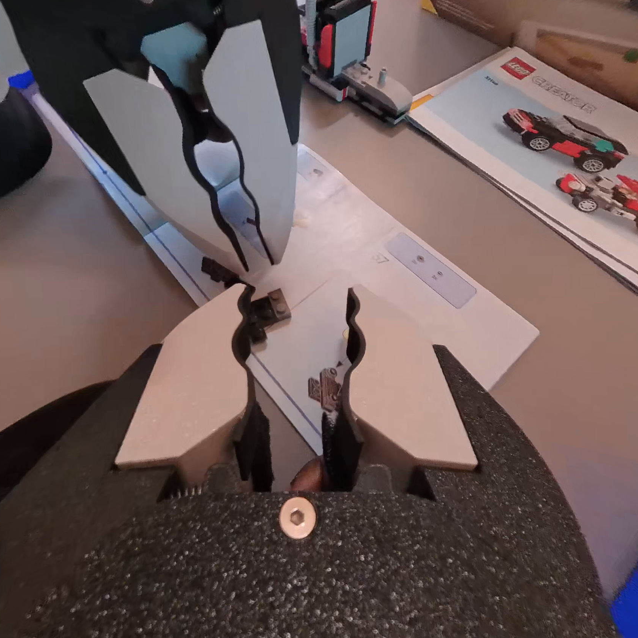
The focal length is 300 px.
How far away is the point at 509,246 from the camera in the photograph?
0.608 ft

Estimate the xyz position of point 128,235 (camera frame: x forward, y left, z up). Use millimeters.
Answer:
(186, 123, 54)

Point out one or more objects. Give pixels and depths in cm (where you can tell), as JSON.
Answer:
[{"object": "open instruction booklet", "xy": [412, 317]}, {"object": "partly built truck", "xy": [349, 54], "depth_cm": 21.6}, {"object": "black plate", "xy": [215, 268]}]

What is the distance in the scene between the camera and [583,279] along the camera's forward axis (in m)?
0.178

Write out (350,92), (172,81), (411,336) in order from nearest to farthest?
(411,336) → (172,81) → (350,92)

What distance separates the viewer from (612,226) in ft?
0.616

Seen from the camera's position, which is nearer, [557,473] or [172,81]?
[172,81]

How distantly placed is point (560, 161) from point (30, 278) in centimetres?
34.7

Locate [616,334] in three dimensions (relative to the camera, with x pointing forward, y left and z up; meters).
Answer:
(0.165, -0.152, -0.007)

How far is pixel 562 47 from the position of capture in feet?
0.765

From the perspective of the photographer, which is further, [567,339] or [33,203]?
[33,203]

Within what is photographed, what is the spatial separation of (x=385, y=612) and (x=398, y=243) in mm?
171

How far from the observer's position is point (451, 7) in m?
0.267

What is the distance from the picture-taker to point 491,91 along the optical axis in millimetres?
233

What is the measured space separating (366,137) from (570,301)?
0.544 feet

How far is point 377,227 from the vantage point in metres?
0.190

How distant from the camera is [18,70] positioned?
0.157m

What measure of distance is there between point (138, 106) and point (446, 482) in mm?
150
